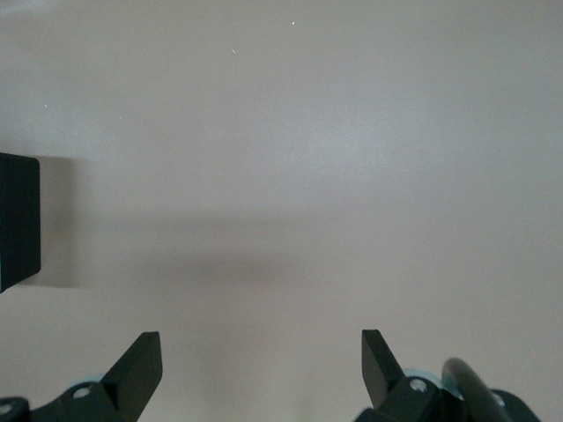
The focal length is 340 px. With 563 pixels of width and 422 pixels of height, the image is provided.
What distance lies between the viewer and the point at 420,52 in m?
0.595

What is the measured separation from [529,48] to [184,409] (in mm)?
934

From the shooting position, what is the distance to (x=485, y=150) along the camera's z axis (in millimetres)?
607

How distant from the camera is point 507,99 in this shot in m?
0.596

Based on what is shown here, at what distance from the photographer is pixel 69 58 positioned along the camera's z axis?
0.626 m

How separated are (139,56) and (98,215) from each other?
306 mm

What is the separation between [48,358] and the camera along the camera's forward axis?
2.262ft

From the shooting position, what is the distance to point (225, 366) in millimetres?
672

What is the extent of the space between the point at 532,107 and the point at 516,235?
0.231 meters

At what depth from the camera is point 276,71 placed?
0.610 metres

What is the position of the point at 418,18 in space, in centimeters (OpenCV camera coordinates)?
(23.9, -33.6, 58.9)

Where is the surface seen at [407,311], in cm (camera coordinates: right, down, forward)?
(24.0, 19.1, 64.3)

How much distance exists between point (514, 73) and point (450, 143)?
0.160 meters

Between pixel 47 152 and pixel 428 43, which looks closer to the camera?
pixel 428 43

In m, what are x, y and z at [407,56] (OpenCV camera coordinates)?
(0.222, -0.272, 0.597)

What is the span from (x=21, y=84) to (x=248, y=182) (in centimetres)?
46.3

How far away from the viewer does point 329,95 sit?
2.002ft

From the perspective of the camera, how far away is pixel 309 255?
2.104 feet

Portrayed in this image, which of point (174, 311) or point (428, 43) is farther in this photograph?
point (174, 311)

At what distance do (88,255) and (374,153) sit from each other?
1.897 feet
